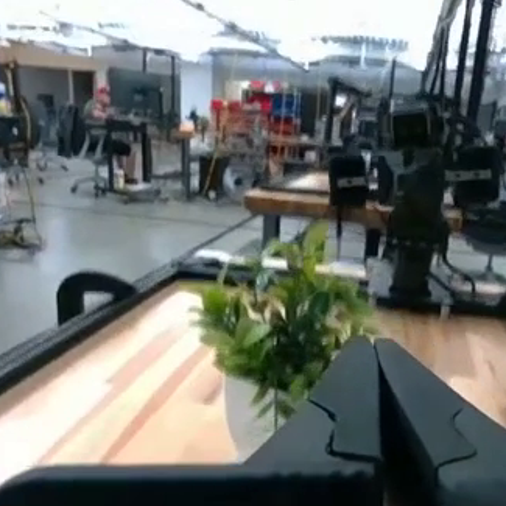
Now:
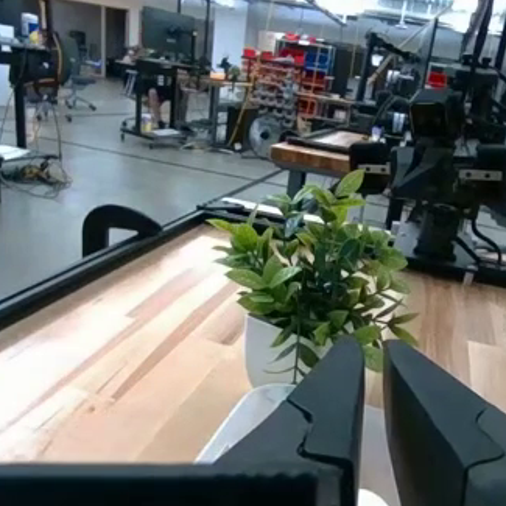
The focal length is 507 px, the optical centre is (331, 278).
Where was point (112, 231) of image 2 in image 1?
[88, 296]
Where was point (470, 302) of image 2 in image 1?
[449, 336]
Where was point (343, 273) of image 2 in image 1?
[315, 324]
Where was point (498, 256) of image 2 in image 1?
[472, 286]
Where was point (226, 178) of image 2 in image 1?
[203, 227]
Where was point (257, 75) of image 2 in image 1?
[226, 124]
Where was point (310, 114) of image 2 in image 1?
[281, 158]
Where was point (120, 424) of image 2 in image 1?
hidden
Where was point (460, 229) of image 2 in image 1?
[431, 264]
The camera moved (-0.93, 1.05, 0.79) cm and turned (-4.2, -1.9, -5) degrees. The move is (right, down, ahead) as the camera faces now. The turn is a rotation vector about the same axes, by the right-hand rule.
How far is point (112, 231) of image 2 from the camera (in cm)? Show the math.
In image 1: (88, 296)
Lens distortion: small
With the camera's turn undone = (88, 296) rotated by (4.2, 1.9, 5) degrees = (109, 239)
Shift in y = 239 - 231 = 8 px, too small to triangulate
Depth by eye: about 67.3 cm
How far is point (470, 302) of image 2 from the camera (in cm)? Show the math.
In image 1: (449, 336)
Lens distortion: small
With the camera's turn undone = (449, 336) rotated by (4.2, 1.9, 5) degrees = (462, 310)
Shift in x = 462 - 470 = -8 px, too small to triangulate
Depth by eye: about 65.6 cm
